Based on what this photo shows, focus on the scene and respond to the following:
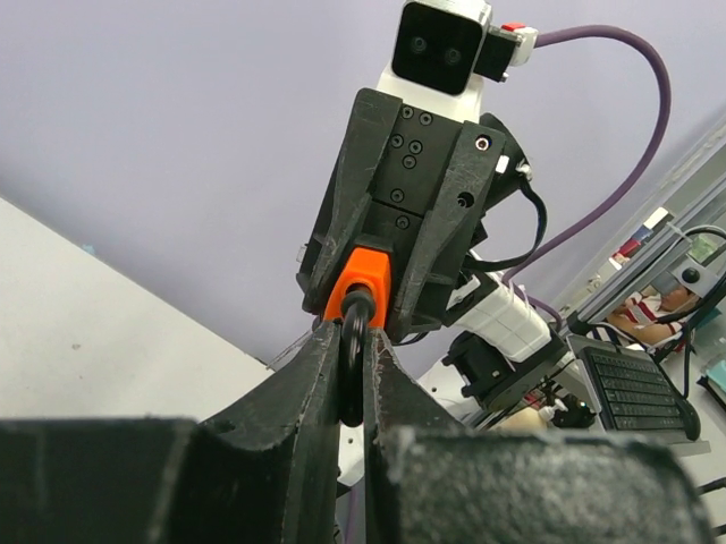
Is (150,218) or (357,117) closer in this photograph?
(357,117)

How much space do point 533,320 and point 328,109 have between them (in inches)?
17.52

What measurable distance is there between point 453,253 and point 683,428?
84.1 cm

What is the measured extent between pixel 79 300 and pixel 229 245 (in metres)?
0.243

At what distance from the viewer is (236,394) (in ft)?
2.615

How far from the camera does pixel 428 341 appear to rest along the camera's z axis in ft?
2.850

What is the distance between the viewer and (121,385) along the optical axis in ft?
2.243

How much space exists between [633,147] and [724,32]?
182 millimetres

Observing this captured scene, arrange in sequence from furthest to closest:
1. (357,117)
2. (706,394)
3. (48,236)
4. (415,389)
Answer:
(706,394) → (48,236) → (357,117) → (415,389)

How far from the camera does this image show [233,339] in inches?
36.58

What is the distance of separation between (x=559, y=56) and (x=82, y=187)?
2.600 ft

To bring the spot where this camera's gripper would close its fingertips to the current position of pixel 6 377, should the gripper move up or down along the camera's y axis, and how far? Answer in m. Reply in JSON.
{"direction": "down", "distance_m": 0.111}

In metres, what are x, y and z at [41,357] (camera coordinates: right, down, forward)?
(-0.423, 0.113, 0.646)

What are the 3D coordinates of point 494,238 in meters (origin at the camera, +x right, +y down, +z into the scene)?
(0.222, -0.057, 0.830)

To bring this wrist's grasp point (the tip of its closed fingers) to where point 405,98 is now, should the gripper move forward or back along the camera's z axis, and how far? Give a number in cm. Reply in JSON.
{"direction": "forward", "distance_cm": 10.8}

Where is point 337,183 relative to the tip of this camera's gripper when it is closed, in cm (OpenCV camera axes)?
(-0.8, -5.7, 6.4)

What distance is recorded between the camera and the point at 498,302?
0.433 meters

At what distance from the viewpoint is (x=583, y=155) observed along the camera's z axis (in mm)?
759

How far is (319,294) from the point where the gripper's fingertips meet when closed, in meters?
0.036

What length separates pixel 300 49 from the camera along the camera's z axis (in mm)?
711

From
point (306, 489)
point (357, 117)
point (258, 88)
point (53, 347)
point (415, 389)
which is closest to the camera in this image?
point (306, 489)

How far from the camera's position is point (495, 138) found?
0.751 feet

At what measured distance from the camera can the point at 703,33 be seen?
26.49 inches

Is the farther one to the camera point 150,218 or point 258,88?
point 150,218

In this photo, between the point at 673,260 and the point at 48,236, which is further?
the point at 48,236

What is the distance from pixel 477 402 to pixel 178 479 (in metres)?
0.575

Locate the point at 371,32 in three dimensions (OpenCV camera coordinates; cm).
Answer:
(1.2, -33.7, 69.1)
